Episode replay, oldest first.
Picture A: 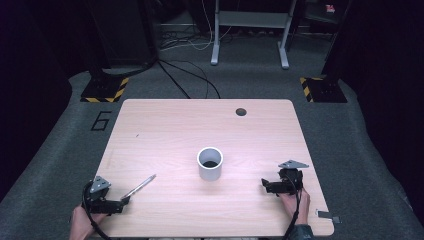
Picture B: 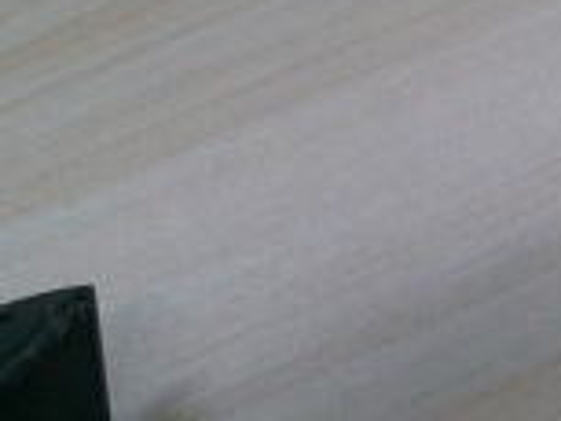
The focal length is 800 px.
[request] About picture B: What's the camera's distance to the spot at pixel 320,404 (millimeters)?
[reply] about 103 mm
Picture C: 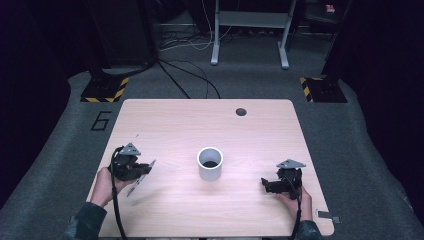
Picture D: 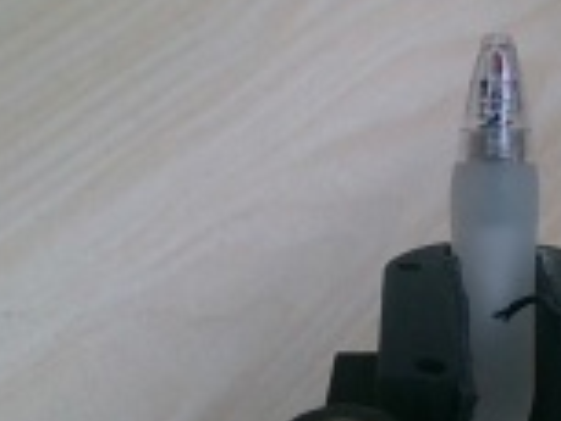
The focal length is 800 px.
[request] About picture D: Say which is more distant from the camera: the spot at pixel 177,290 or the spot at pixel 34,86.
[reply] the spot at pixel 34,86
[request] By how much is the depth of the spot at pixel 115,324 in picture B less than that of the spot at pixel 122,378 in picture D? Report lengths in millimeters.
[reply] 75 mm
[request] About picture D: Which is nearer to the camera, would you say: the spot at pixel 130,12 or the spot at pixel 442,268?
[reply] the spot at pixel 442,268
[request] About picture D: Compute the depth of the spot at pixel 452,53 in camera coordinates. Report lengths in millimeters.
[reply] about 215 mm
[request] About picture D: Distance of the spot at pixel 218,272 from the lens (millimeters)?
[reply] about 197 mm
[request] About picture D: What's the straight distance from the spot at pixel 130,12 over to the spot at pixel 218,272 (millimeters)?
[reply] about 82 mm
